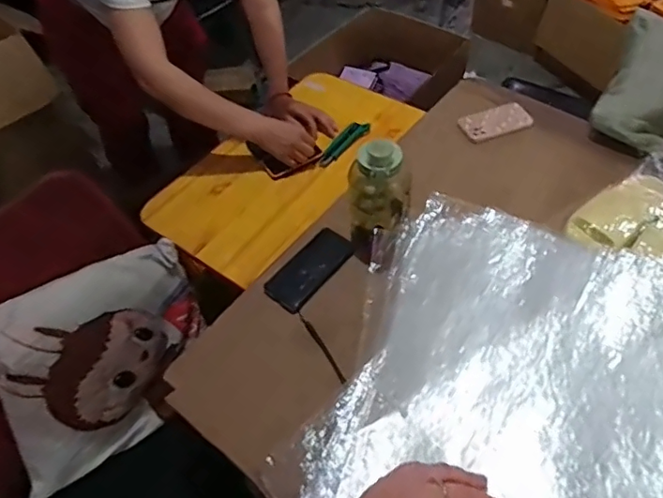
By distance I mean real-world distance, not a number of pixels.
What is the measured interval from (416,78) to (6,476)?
62.27 inches

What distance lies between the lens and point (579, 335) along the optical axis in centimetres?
54.6

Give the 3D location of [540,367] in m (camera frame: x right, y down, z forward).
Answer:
(0.212, 0.116, 0.536)

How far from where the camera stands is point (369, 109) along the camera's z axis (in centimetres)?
125.4

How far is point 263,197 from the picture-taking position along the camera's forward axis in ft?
3.682

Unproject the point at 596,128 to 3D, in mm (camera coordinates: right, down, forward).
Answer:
(601, -273, 1120)

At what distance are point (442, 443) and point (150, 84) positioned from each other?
832mm

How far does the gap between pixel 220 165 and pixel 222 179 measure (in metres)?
0.043

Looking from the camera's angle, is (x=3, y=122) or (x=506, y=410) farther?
(x=3, y=122)

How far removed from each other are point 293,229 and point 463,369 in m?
0.593

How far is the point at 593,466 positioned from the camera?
0.477 metres

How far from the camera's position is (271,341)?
0.919 m

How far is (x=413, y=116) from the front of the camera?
1.249 metres

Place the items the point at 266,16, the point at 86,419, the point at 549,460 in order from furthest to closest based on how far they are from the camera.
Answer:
the point at 266,16
the point at 86,419
the point at 549,460

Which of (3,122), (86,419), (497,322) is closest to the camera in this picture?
(497,322)

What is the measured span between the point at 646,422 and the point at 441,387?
19.0 cm

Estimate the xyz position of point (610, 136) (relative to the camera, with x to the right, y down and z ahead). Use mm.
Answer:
(637, -256, 1130)

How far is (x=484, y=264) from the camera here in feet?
1.925

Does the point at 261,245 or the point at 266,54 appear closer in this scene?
the point at 261,245

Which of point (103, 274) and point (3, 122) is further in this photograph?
point (3, 122)

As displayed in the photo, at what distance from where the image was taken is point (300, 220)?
108.1cm

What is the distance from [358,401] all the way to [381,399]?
0.029 metres

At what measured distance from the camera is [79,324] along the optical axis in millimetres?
961
